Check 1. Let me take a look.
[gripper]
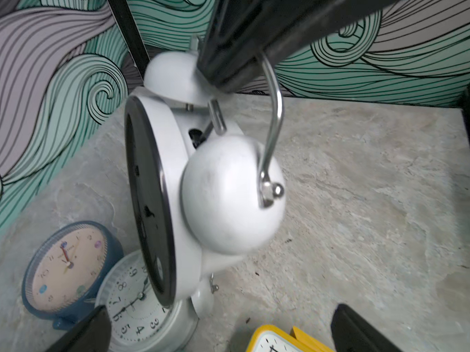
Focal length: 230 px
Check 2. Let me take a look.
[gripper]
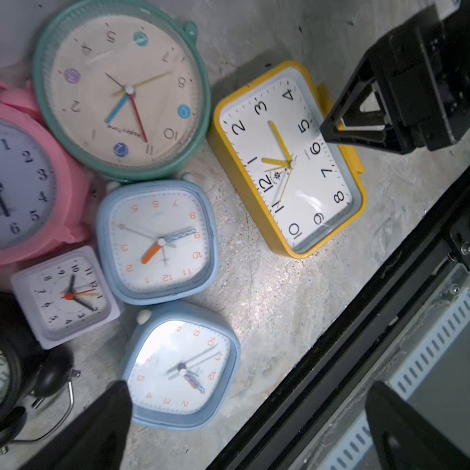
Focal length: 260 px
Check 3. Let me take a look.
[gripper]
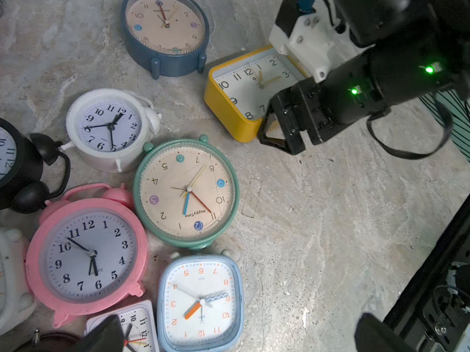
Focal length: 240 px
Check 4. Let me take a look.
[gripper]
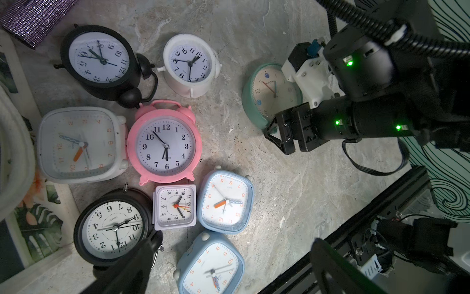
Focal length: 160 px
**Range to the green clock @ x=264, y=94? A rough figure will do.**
Depth: 32 cm.

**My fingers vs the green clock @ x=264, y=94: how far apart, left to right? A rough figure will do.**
Roughly 6 cm right for the green clock @ x=264, y=94.

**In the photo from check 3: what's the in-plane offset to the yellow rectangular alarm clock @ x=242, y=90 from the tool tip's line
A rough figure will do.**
0 cm right and 5 cm up, then it's aligned.

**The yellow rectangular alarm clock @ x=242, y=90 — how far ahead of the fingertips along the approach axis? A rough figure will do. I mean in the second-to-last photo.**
About 29 cm.

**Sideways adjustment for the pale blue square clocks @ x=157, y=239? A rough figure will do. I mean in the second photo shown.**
That's 8 cm left.

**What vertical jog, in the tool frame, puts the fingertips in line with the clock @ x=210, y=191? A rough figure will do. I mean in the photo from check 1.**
4 cm up relative to the gripper axis.

